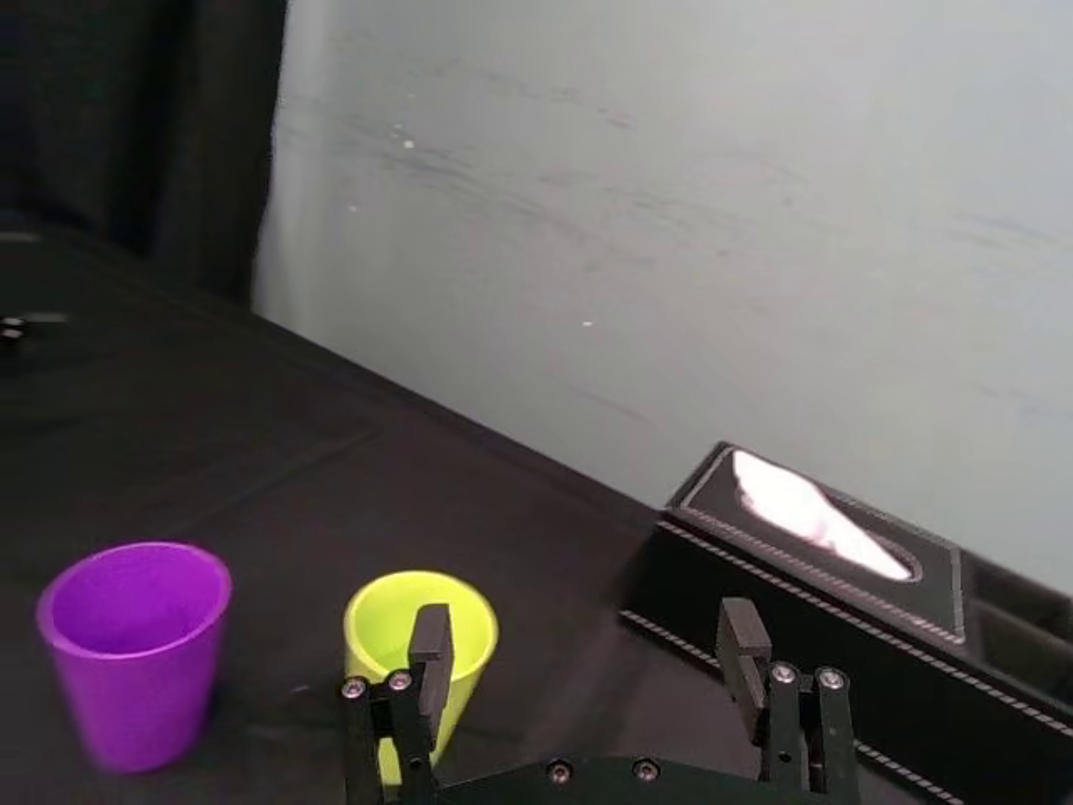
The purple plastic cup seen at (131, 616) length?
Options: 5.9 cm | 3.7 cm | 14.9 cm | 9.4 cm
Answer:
9.4 cm
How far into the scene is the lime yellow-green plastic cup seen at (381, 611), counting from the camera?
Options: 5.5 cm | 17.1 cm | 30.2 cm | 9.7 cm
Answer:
30.2 cm
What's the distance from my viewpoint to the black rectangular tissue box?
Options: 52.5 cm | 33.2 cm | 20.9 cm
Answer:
33.2 cm
